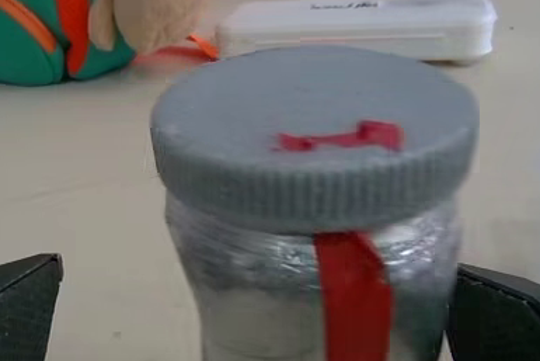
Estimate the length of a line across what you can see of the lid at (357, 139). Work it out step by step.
True size ≈ 4.4 cm
Edges: (153, 139), (476, 139)
Size in the image = 476 - 153 = 323 px
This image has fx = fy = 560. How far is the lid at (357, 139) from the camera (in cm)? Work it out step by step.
Distance from the camera = focal length · true size / size in the image = 560 · 4.4 / 323 = 7.6 cm
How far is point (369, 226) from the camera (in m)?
0.071
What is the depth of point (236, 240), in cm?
7.5
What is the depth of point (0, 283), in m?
0.077
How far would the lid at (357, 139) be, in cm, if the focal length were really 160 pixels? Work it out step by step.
Distance from the camera = focal length · true size / size in the image = 160 · 4.4 / 323 = 2.2 cm
